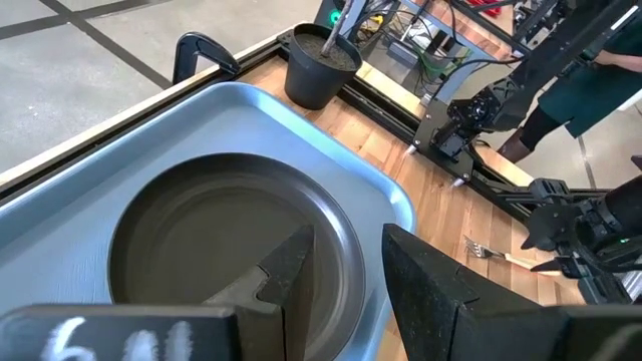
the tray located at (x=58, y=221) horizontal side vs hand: left
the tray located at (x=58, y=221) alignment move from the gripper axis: 26.0 cm to the left, then 8.1 cm down
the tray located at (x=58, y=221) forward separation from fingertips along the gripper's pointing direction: 17.5 cm
